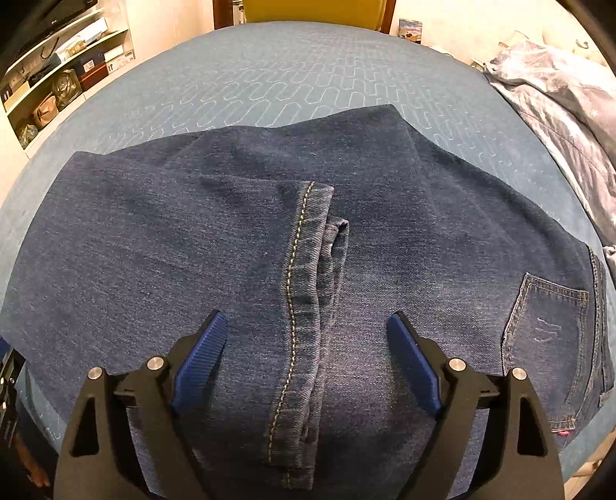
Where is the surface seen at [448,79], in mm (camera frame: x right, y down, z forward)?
(372, -472, 431)

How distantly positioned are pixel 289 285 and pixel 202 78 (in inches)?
15.82

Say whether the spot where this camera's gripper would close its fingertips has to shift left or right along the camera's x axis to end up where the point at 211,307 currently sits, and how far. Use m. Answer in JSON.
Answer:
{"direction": "left", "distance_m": 0.050}

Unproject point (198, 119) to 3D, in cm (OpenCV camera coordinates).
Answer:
(-12.6, -15.1, 21.4)

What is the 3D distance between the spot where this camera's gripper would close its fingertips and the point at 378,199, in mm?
79

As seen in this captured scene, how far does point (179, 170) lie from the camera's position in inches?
5.61

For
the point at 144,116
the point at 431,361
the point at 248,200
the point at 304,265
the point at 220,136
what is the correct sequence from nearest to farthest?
the point at 431,361 < the point at 304,265 < the point at 248,200 < the point at 220,136 < the point at 144,116

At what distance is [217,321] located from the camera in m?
0.096

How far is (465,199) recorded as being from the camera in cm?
15.0

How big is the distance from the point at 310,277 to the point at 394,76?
0.451 metres

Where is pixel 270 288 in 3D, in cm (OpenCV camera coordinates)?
(-1.9, 1.6, 11.0)

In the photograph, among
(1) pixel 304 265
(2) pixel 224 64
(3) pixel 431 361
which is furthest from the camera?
(2) pixel 224 64

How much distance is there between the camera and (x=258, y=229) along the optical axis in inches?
4.89

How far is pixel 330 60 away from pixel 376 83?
0.452 ft

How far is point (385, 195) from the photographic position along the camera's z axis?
5.27 inches

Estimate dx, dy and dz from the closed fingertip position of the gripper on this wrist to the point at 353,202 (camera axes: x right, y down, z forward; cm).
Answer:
(2.3, -6.6, 0.3)

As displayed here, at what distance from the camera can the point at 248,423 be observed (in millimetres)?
79

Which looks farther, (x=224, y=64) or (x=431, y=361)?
(x=224, y=64)

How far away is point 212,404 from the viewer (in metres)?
0.083

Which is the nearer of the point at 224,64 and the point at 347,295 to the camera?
the point at 347,295

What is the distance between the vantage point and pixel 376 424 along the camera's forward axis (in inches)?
3.28

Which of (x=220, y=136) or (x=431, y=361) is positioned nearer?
(x=431, y=361)

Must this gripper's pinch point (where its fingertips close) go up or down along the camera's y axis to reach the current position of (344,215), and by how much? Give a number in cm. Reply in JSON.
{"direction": "up", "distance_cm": 5.8}

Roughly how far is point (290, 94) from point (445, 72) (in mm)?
630

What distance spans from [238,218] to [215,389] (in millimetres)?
89

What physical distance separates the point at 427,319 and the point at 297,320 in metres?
0.066

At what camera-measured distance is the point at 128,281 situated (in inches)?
4.12
